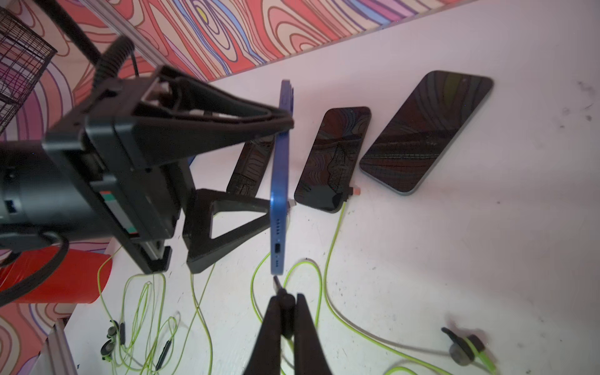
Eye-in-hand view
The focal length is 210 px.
Question: Tell me the distance from the viewpoint to the point at x=350, y=116. Use meters. Roughly is fine.
Answer: 0.31

Question: Straight-line distance, the point at x=336, y=239 to the point at x=425, y=200? Use meters. Roughly is fine.
Answer: 0.10

Question: Tell me how far into the scene the point at x=425, y=200 sits, measured from the camera. Use meters. Roughly is fine.
Answer: 0.22

Question: How far into the scene is the point at x=523, y=60, counting from the camera? Use meters. Roughly is fine.
Answer: 0.23

